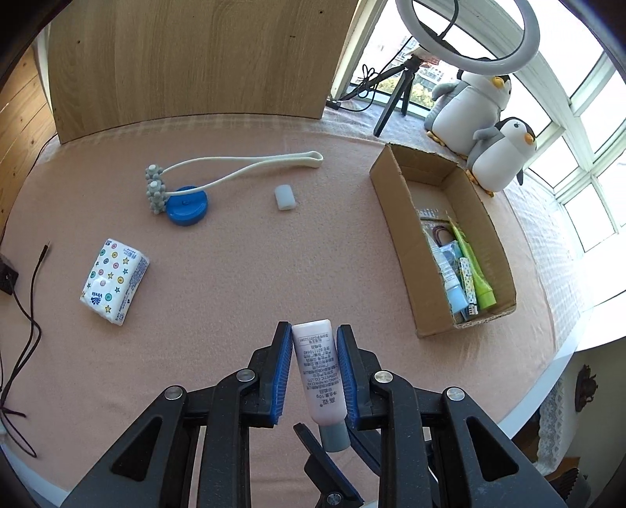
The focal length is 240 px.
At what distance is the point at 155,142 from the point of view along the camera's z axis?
0.910 ft

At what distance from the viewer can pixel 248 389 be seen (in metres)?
0.076

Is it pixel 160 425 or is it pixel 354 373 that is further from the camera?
pixel 354 373

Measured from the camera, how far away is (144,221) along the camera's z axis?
0.748 feet

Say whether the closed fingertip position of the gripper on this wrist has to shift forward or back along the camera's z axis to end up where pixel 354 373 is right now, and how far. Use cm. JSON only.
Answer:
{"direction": "back", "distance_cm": 4.8}

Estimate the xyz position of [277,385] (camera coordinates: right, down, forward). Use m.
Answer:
(-0.013, 0.043, 0.079)

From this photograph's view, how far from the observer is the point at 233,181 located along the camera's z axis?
280mm

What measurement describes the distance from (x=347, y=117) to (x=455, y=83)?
0.307 m

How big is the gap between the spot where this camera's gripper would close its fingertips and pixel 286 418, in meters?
0.126

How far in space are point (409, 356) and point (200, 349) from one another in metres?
0.222

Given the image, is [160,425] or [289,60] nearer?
[160,425]

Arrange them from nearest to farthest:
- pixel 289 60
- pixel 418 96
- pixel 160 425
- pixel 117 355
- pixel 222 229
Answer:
pixel 160 425, pixel 117 355, pixel 222 229, pixel 289 60, pixel 418 96

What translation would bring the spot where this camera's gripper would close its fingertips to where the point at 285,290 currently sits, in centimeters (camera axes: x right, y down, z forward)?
(-2.9, -1.0, 11.2)

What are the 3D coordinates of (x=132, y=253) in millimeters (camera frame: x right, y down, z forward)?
(-177, -13, 186)

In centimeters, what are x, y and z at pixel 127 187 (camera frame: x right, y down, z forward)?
(-24.8, -10.5, 23.7)

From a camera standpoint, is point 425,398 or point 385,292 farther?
point 385,292

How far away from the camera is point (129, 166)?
25.0 cm

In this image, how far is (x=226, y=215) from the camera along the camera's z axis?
259 mm

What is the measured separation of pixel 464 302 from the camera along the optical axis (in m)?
0.245

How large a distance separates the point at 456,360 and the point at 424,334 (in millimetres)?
75

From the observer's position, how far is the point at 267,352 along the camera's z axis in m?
0.098

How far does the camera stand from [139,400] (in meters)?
0.158

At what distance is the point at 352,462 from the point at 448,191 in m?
0.436

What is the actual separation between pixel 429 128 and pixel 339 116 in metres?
0.264

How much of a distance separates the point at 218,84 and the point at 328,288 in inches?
14.23

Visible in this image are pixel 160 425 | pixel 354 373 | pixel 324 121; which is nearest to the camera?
pixel 160 425

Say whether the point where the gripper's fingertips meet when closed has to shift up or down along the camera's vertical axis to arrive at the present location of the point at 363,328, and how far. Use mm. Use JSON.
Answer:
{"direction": "down", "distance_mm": 31}
